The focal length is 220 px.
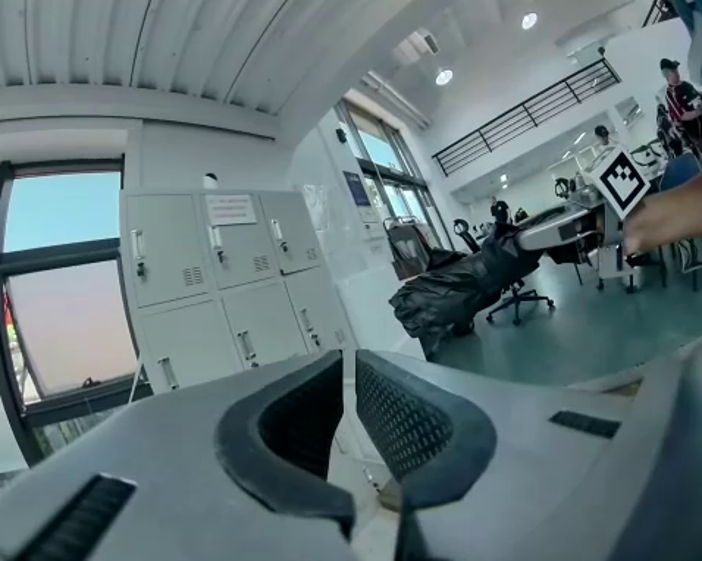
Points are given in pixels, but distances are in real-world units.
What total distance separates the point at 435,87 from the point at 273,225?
7.419 m

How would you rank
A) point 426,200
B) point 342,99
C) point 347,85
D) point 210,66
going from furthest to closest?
point 426,200, point 342,99, point 347,85, point 210,66

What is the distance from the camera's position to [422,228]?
9.727ft

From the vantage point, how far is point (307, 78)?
4.631 feet

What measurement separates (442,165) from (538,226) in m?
7.784

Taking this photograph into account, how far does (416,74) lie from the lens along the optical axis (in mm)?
4329

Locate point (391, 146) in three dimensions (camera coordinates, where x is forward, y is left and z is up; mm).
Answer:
(5080, -1089, 3496)

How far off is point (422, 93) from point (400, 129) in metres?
1.377

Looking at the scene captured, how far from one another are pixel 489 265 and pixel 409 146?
7183mm

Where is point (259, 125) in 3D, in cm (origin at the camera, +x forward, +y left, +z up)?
(161.4, 84.7, 138.6)

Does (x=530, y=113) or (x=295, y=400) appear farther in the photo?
(x=530, y=113)

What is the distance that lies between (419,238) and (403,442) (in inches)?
117.04

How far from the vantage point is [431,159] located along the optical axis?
6.365 metres

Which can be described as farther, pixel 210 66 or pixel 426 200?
pixel 426 200

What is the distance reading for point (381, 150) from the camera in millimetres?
4498

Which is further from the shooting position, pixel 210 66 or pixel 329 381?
pixel 210 66

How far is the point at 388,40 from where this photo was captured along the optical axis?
105.8cm

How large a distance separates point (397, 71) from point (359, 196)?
15.176 ft

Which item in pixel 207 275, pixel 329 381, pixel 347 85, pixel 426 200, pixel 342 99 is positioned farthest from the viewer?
pixel 426 200

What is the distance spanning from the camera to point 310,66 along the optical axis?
131.9cm

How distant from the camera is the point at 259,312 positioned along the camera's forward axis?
91.6cm

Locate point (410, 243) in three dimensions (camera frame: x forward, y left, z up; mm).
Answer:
(2835, -787, 482)

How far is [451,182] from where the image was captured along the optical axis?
6.359 metres
